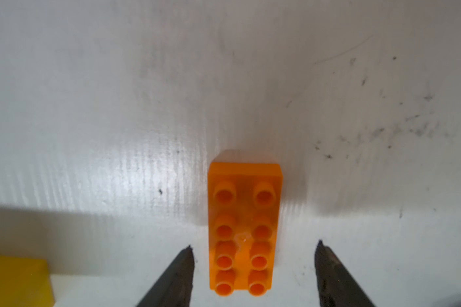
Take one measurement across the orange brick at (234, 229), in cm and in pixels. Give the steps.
True span ≈ 2.9 cm
Edges: (208, 229), (277, 229)
Span in pixels = 277 − 208 = 69 px
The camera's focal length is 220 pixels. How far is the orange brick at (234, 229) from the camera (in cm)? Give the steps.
Distance = focal length × true span / span in pixels = 220 × 2.9 / 69 = 9.2 cm
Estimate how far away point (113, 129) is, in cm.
9.3
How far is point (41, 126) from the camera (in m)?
0.090
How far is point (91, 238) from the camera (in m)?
0.110
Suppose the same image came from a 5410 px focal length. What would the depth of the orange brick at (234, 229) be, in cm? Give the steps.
Distance = focal length × true span / span in pixels = 5410 × 2.9 / 69 = 227.4 cm
